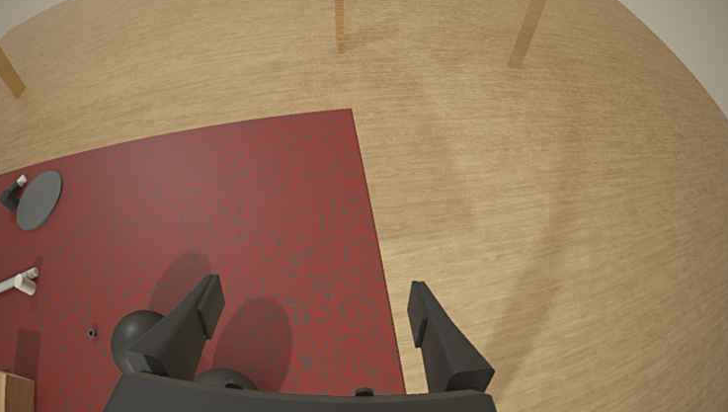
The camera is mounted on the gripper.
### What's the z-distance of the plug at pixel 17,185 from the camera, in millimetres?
331 millimetres

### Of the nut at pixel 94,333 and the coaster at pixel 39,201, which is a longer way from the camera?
The coaster

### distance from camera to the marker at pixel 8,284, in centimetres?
25.7 centimetres

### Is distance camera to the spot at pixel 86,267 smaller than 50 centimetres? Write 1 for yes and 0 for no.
1

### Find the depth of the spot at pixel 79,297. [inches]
10.8 inches

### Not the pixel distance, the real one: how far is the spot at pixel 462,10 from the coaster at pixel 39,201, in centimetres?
270.0 centimetres

